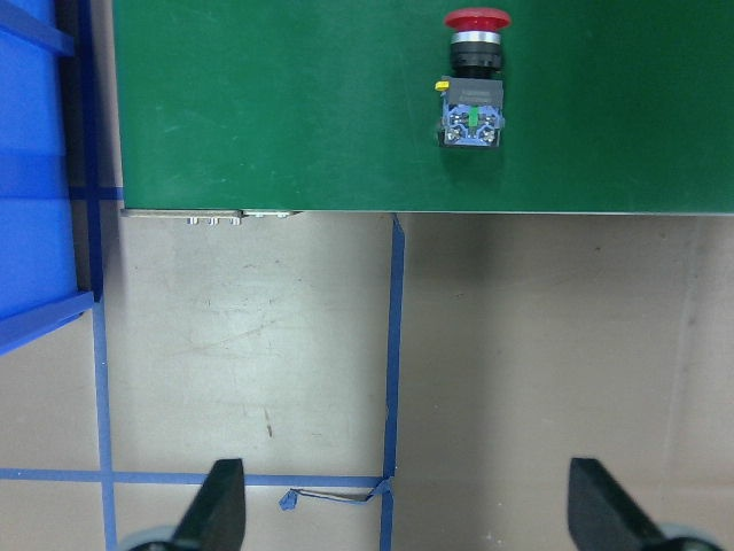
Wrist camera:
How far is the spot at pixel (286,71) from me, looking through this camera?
33.6 centimetres

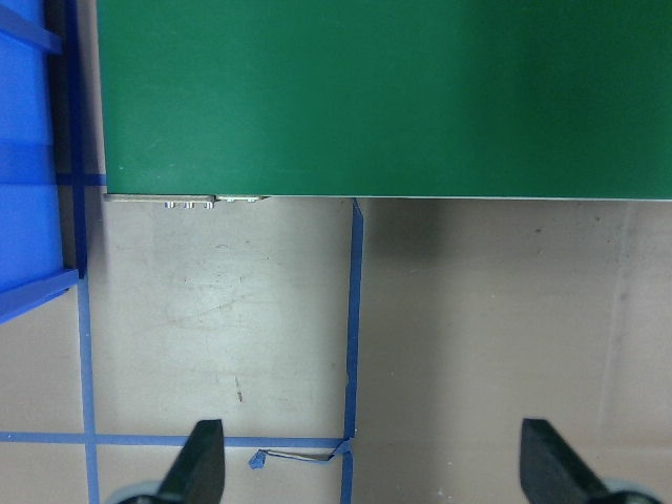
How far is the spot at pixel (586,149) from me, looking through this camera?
35.2 centimetres

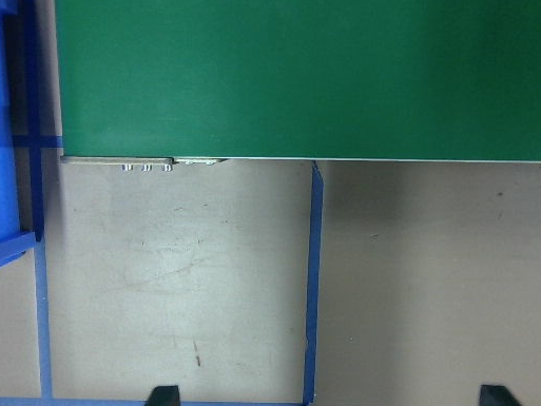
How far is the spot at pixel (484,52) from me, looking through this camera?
33.8 centimetres

